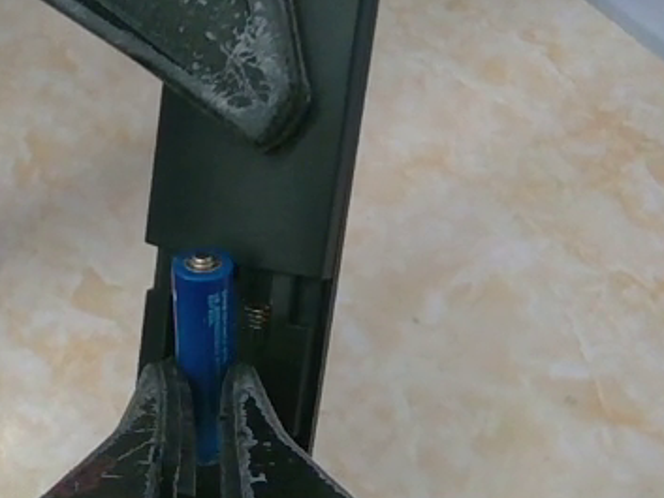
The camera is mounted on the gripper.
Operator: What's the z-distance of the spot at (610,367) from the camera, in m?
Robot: 0.515 metres
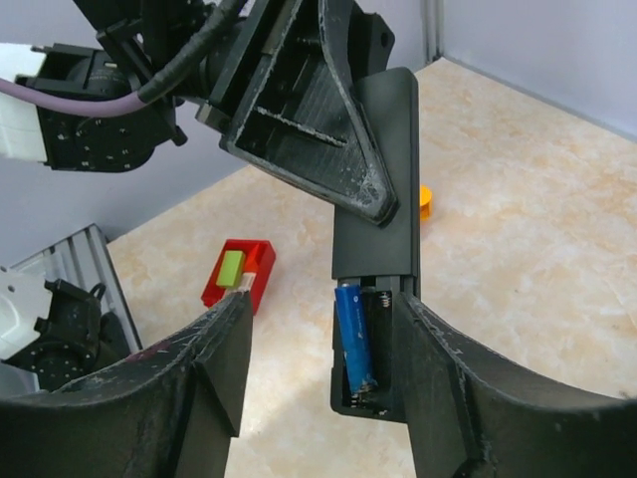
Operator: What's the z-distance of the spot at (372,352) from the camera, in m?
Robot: 0.171 metres
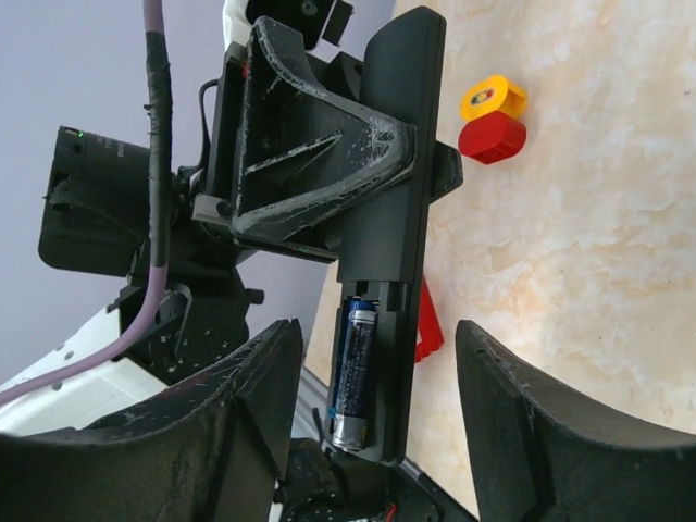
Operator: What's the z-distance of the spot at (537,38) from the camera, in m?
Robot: 0.461 metres
